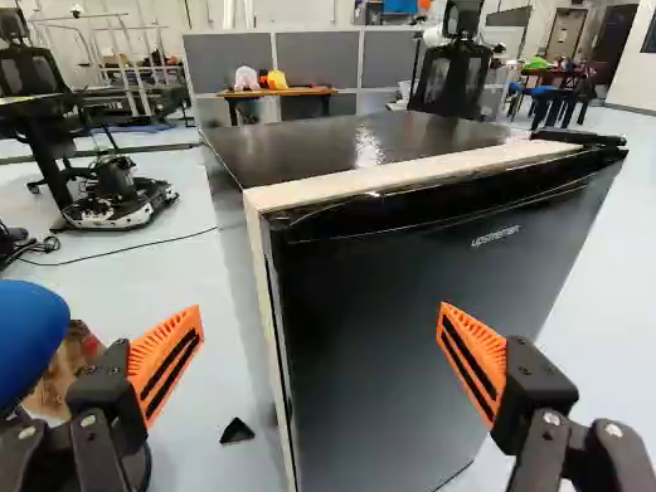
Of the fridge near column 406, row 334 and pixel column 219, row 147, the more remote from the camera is pixel column 219, row 147.
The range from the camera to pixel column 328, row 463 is 39.3 cm.
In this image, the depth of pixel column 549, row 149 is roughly 37.5 cm.
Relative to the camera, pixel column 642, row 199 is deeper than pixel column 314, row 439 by 191.4 cm.
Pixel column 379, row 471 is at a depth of 48.6 cm.
